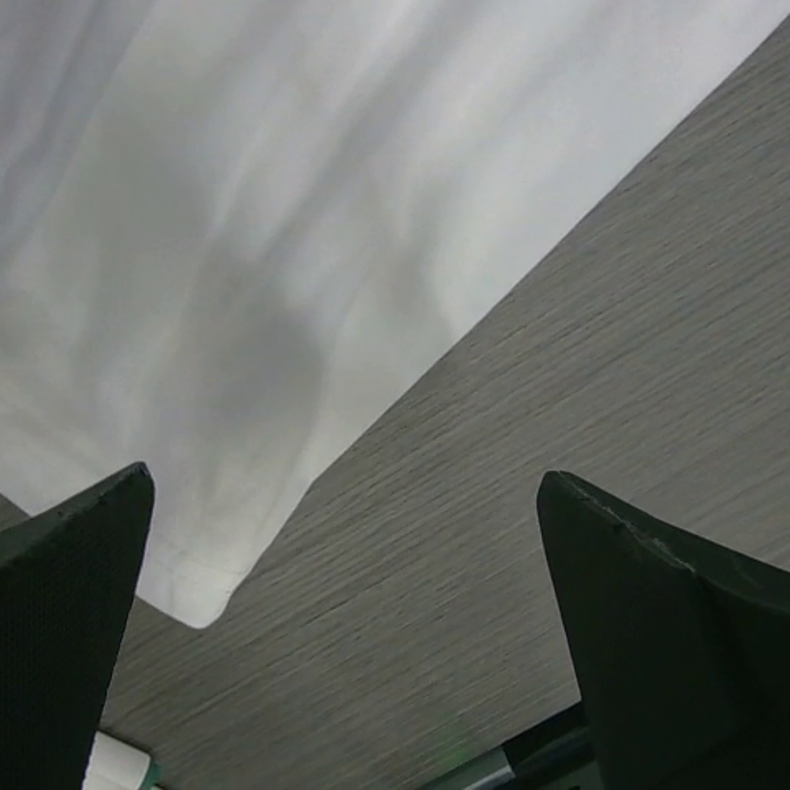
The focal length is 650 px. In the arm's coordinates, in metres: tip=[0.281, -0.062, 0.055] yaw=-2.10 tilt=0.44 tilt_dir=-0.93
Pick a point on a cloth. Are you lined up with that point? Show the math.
Cloth: pixel (178, 239)
Going straight down, the gripper lands at: (325, 395)
Gap right in the picture ≈ -0.035 m
Gap up in the picture ≈ 0.047 m
Picture right, in the arm's axes = (cos(yaw), sin(yaw)) = (cos(-2.10), sin(-2.10)) = (-0.505, -0.863)
Picture up, in the arm's axes = (-sin(yaw), cos(yaw)) = (0.863, -0.505)
Move = gap right · picture right + gap up · picture up = -0.035 · (-0.505, -0.863) + 0.047 · (0.863, -0.505) = (0.058, 0.006) m
Goal = tip + move = (0.281, -0.062) + (0.058, 0.006) = (0.339, -0.056) m
Distance to move = √(0.058² + 0.006²) = 0.058 m
Lined up (within 0.02 m)? 0.058 ≥ 0.02, so no
